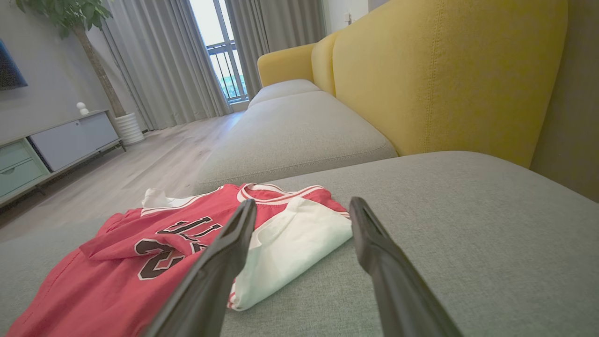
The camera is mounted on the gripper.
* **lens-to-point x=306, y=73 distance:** 2.52 meters.
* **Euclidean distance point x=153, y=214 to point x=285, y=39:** 3.51 meters.
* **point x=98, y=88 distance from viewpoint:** 2.79 meters.
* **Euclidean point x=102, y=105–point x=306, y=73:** 2.58 meters.
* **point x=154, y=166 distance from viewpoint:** 1.94 meters.
